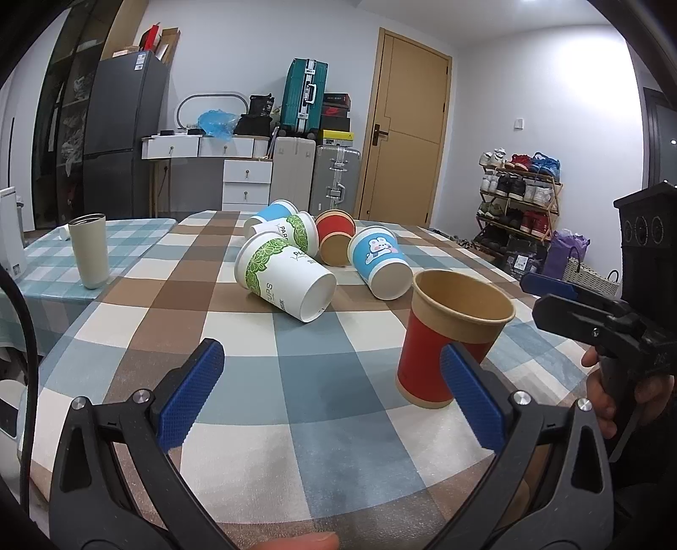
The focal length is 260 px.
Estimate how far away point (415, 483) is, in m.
0.114
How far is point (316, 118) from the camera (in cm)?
237.2
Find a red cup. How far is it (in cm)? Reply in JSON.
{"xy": [334, 224], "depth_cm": 45.7}
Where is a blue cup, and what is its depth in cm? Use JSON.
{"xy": [375, 253], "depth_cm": 35.2}
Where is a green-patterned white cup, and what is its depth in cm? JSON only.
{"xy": [271, 268], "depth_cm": 26.6}
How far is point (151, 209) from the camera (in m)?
2.200
